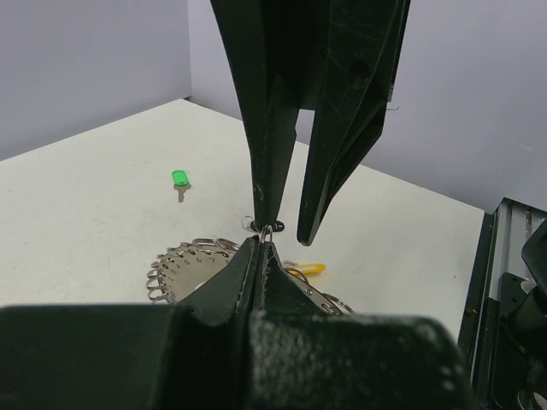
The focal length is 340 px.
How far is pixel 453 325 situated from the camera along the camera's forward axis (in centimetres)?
37.6

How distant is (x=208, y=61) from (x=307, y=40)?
72.5 cm

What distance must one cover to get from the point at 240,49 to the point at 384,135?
1.862 feet

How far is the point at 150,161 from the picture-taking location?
1.918 ft

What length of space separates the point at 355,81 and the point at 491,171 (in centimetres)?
56.8

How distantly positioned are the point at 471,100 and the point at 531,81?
0.078 m

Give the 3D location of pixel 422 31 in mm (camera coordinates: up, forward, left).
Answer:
(283, 529, -240)

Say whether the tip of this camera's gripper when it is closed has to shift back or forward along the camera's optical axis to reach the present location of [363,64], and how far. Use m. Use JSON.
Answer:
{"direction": "back", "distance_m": 0.029}

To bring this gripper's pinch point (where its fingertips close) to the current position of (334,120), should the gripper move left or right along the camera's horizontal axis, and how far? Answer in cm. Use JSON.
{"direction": "right", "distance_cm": 3.0}

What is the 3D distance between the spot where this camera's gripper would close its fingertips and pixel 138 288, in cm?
27.9

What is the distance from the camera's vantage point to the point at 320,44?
0.455 feet

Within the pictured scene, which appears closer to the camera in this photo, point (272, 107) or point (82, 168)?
point (272, 107)

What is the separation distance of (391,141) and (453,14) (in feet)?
0.723

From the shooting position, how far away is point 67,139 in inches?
24.19

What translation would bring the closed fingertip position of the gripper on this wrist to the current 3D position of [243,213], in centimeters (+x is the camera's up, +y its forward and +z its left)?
(1.1, 34.9, 3.7)

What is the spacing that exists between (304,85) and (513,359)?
14.45 inches

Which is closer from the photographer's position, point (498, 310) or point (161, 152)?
point (498, 310)

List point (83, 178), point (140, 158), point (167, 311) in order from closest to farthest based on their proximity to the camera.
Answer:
point (167, 311) → point (83, 178) → point (140, 158)

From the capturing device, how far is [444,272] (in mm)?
440

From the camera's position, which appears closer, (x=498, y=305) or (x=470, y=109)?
(x=498, y=305)

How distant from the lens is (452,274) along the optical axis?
43.9 cm

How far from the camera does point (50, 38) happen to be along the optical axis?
0.539 meters

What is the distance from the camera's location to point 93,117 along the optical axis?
26.01 inches

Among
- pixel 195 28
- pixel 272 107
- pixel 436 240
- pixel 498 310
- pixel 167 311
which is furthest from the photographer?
pixel 195 28

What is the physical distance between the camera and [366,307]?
15.12 inches

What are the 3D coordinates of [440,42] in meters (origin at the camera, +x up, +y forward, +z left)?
(0.263, 0.524, -0.266)

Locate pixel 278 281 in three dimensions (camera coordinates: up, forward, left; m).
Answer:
(-0.021, 0.096, -0.002)
